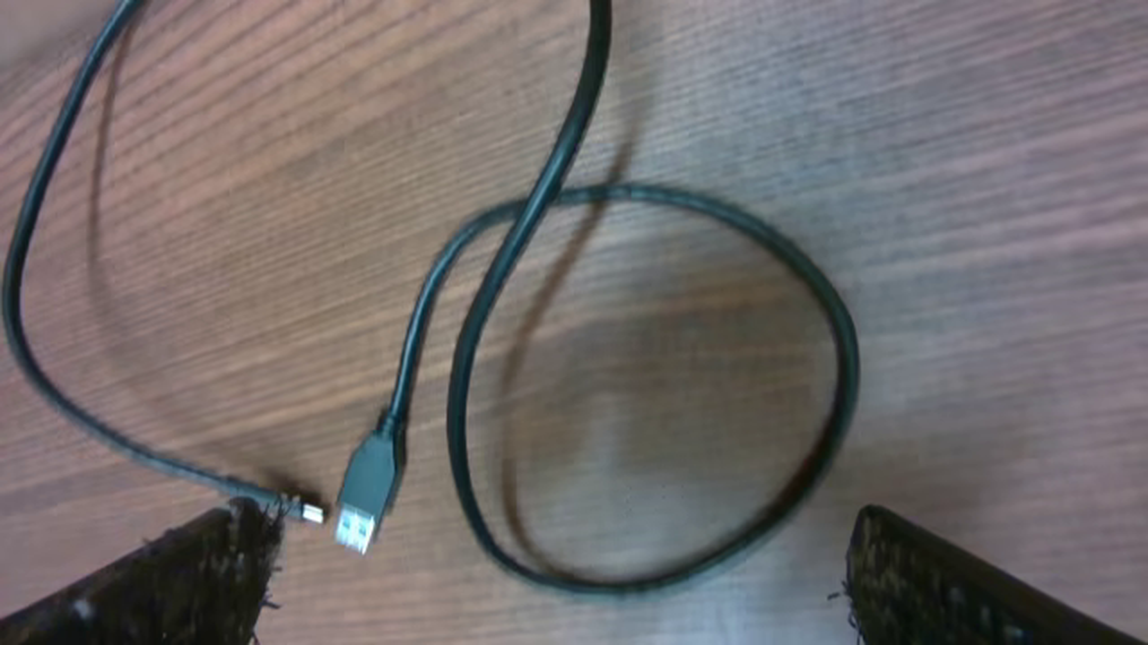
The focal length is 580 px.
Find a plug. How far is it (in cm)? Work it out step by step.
Location: (377, 464)
Endpoints: (345, 473), (395, 491)
Apparent size = √((395 - 345)² + (491 - 473)²) = 53 px
Actual size ≈ 1.8 cm
Depth = focal length · actual size / apparent size = 580 · 1.8 / 53 = 19.7 cm
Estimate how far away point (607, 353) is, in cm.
16.7
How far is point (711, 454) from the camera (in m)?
0.16
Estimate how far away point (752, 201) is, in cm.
15.2
